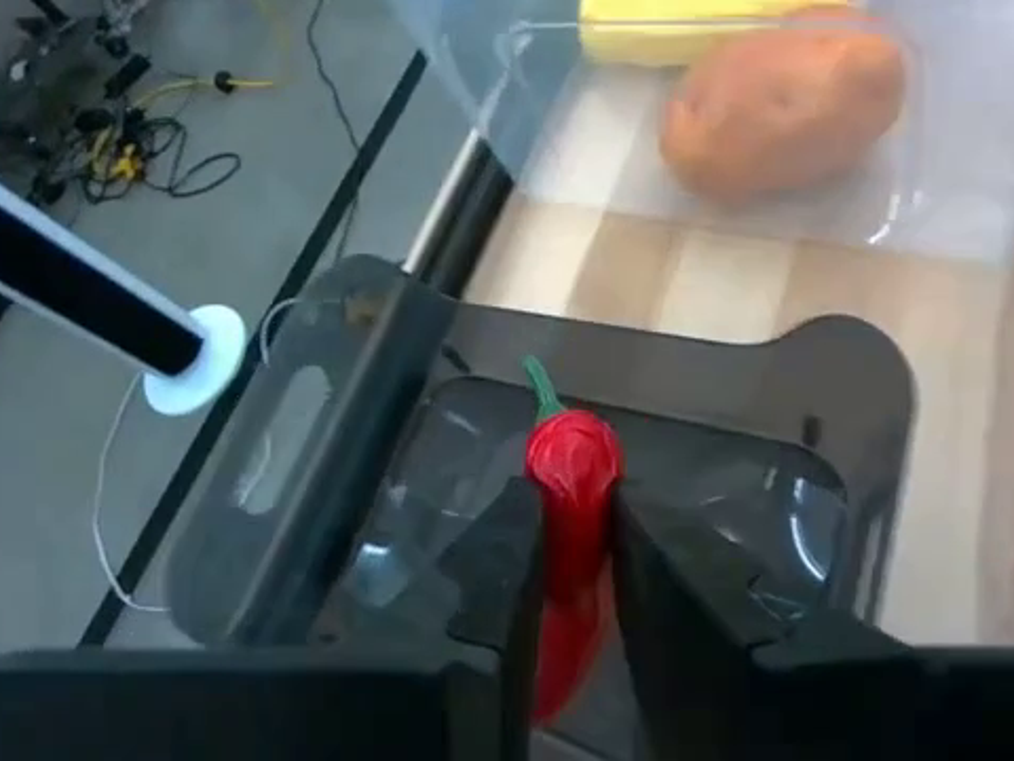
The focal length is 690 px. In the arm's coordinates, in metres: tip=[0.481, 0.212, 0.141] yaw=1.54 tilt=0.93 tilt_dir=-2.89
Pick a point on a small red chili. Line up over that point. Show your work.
Small red chili: pixel (571, 457)
Where the gripper would land: (578, 506)
Gap right in the picture ≈ 0.002 m
Gap up in the picture ≈ 0.003 m
Picture right, in the arm's axes = (cos(yaw), sin(yaw)) = (cos(1.54), sin(1.54)) = (0.031, 1.000)
Picture up, in the arm's axes = (-sin(yaw), cos(yaw)) = (-1.000, 0.031)
Move = gap right × picture right + gap up × picture up = 0.002 × (0.031, 1.000) + 0.003 × (-1.000, 0.031) = (-0.003, 0.002) m
New position = tip + move = (0.481, 0.212) + (-0.003, 0.002) = (0.478, 0.214) m
Distance to move = √((-0.003)² + 0.002²) = 0.004 m
Lined up already (within 0.02 m)? 0.004 < 0.02, so yes
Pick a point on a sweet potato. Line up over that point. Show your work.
Sweet potato: pixel (778, 106)
Where the gripper would land: (578, 506)
Gap right in the picture ≈ 0.055 m
Gap up in the picture ≈ 0.143 m
Picture right, in the arm's axes = (cos(yaw), sin(yaw)) = (cos(1.54), sin(1.54)) = (0.031, 1.000)
Picture up, in the arm's axes = (-sin(yaw), cos(yaw)) = (-1.000, 0.031)
Move = gap right × picture right + gap up × picture up = 0.055 × (0.031, 1.000) + 0.143 × (-1.000, 0.031) = (-0.141, 0.059) m
New position = tip + move = (0.481, 0.212) + (-0.141, 0.059) = (0.340, 0.271) m
Distance to move = √((-0.141)² + 0.059²) = 0.153 m
Lined up already (within 0.02 m)? 0.153 ≥ 0.02, so no
